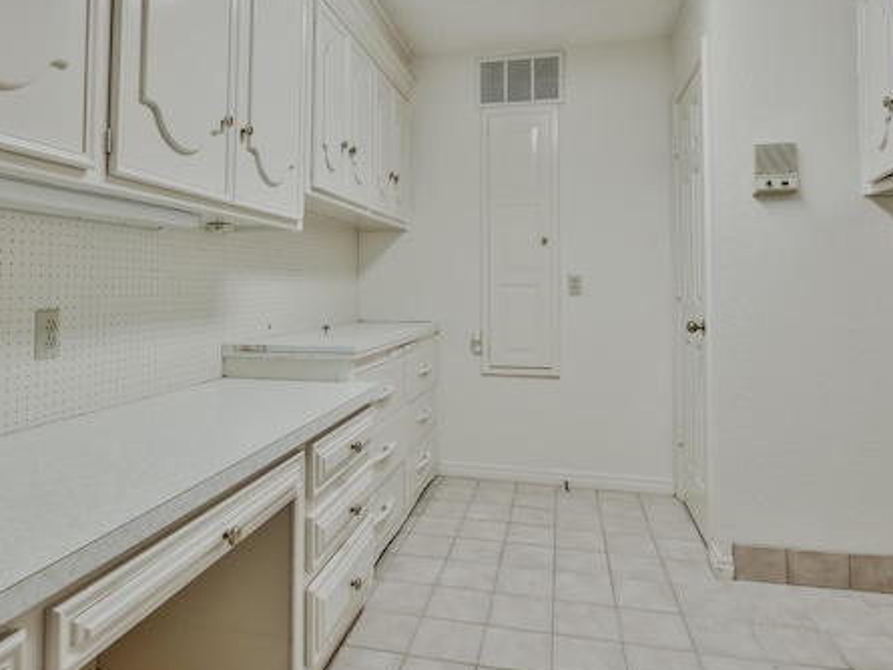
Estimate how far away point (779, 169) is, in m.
2.152
